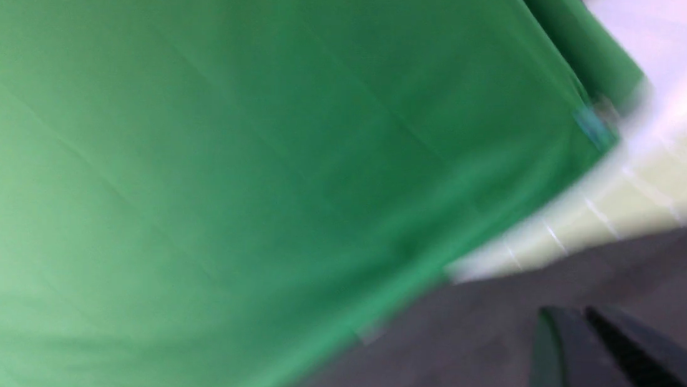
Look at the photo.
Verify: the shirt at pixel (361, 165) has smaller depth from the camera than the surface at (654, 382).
Nope
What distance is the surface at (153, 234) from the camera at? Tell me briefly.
I'd say 22.8 inches.
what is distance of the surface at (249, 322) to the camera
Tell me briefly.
Close to 24.6 inches.
